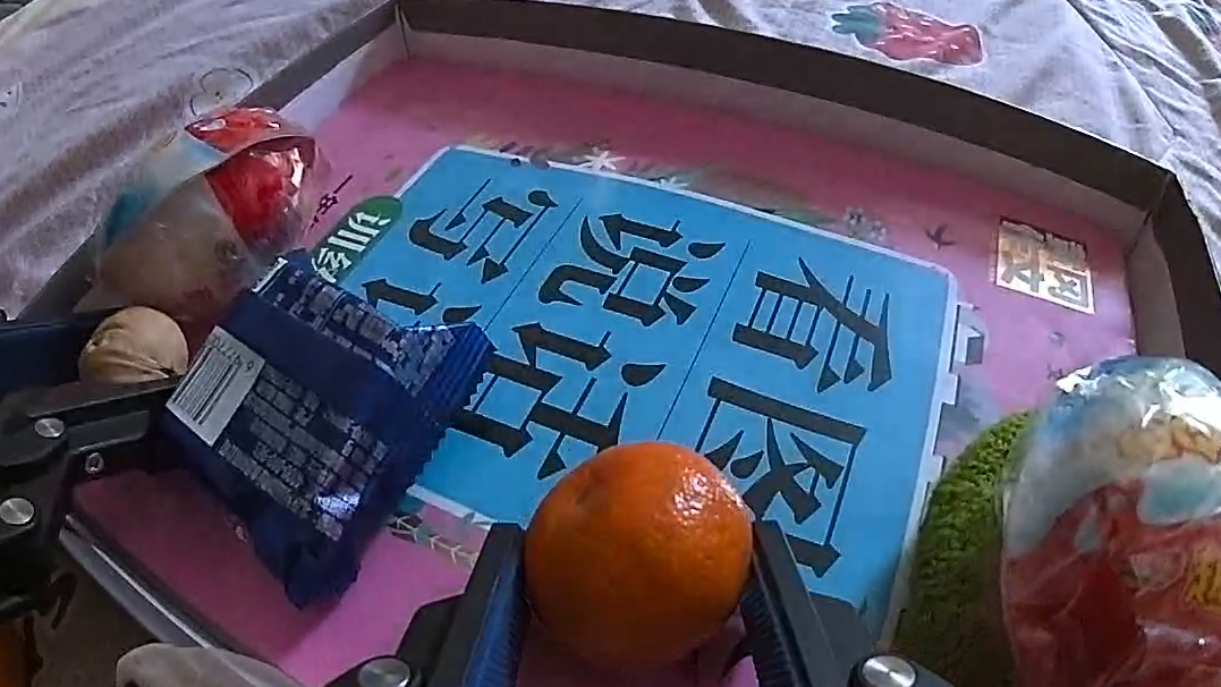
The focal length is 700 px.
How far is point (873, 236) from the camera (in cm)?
18.9
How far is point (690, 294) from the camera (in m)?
0.17
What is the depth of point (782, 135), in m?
0.22
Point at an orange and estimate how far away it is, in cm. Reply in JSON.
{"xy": [643, 540], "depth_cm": 9.9}
